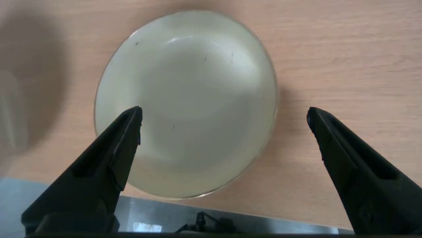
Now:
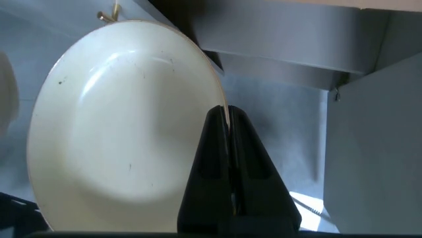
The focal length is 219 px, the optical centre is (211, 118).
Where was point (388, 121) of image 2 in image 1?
out of view
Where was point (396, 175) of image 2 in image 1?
out of view
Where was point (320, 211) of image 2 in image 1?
out of view
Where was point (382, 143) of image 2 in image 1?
out of view
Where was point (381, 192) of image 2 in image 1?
out of view
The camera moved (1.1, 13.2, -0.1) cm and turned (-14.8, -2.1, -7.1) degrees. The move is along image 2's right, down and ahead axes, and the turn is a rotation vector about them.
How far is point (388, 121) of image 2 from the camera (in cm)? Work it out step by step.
In image 1: out of view, so can't triangulate
Depth by eye ≈ 35.7 cm
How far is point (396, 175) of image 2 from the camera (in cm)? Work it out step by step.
In image 1: out of view, so can't triangulate
Depth by eye ≈ 32.1 cm
